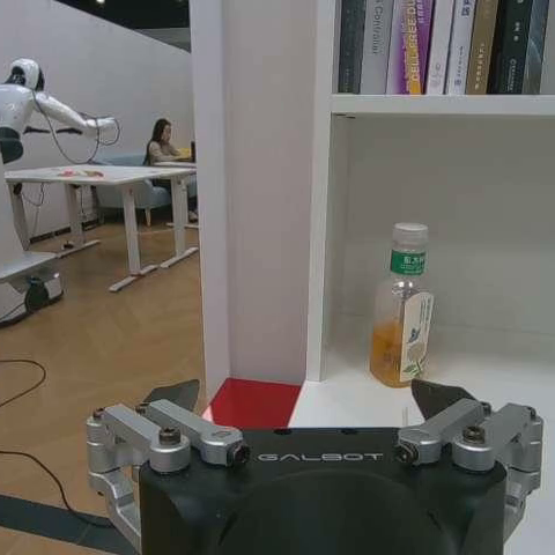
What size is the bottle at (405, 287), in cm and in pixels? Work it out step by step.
Physical size ≈ 20.4 cm
Edges: (394, 387), (413, 224)
Apparent size = sqrt((413 - 394)^2 + (387 - 224)^2) = 164 px
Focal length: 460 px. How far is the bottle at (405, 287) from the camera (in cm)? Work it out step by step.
Distance from the camera = focal length * physical size / apparent size = 460 * 20.4 / 164 = 57.2 cm
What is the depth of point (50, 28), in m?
4.084
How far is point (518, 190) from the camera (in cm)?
67.5
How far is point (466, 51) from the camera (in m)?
0.473
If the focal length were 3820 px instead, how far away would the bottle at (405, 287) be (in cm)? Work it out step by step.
Distance from the camera = focal length * physical size / apparent size = 3820 * 20.4 / 164 = 475.2 cm
